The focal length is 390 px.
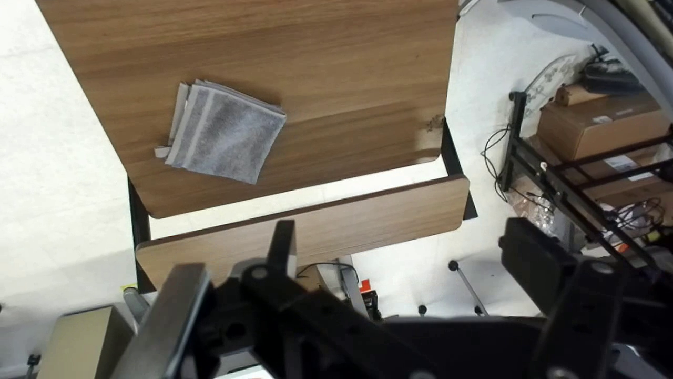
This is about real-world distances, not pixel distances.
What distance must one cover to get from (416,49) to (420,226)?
322mm

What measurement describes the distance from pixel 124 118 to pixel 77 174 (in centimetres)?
100.3

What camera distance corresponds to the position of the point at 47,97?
1.248 m

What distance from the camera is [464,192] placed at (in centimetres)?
70.3

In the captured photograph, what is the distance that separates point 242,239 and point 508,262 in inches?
23.53

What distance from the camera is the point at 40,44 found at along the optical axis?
45.23 inches

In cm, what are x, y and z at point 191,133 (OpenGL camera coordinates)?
(-25.8, 10.1, -68.5)

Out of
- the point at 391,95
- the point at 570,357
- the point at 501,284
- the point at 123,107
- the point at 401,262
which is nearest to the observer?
the point at 570,357

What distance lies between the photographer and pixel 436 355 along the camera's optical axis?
3.33 inches

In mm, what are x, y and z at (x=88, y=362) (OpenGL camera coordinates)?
(-1072, -742, -1666)

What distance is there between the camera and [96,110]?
2.068ft

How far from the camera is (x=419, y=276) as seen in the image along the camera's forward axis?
94.33 inches

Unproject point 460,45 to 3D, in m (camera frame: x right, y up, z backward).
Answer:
(0.474, 0.561, -1.485)

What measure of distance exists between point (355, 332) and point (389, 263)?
2230 mm

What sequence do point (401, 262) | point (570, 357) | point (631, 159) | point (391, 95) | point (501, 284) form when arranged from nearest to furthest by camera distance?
1. point (570, 357)
2. point (391, 95)
3. point (631, 159)
4. point (401, 262)
5. point (501, 284)

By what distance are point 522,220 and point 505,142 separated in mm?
1865

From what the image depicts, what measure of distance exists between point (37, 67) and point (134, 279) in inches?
40.48

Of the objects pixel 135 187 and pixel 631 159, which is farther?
pixel 631 159

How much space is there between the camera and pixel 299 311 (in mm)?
89

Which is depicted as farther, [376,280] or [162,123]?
[376,280]

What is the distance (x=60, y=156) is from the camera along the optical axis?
138.3 centimetres

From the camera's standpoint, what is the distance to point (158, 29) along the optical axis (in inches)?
22.69

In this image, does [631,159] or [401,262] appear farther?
[401,262]
